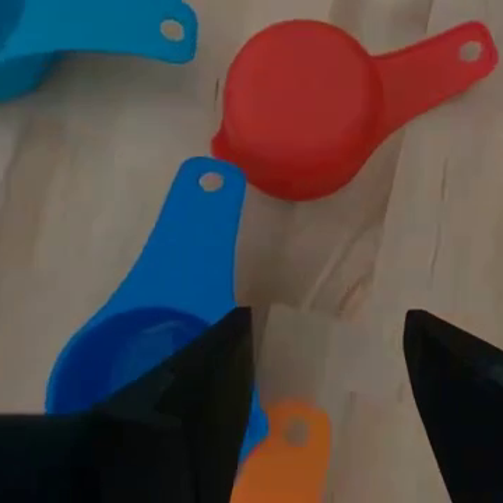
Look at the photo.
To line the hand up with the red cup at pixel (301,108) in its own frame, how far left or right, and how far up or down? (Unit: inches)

Left by 0.3 in; up by 1.9 in

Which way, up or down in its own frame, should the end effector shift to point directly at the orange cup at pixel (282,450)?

Down

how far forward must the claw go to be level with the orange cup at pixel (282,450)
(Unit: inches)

2.6 in

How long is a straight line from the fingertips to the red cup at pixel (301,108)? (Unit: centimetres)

10.4 cm

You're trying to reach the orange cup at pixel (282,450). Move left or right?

Left

